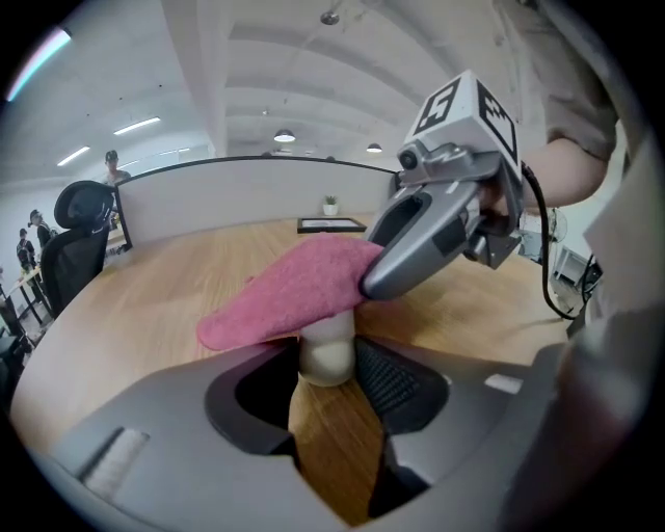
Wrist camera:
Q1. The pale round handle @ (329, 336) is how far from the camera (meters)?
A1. 0.098 meters

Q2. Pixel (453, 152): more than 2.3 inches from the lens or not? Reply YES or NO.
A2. YES

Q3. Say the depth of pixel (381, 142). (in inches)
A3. 200.2 inches

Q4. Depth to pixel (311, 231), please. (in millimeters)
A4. 437 millimeters

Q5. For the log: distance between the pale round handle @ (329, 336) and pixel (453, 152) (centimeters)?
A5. 16.3 centimeters

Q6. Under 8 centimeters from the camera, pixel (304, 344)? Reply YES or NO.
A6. NO

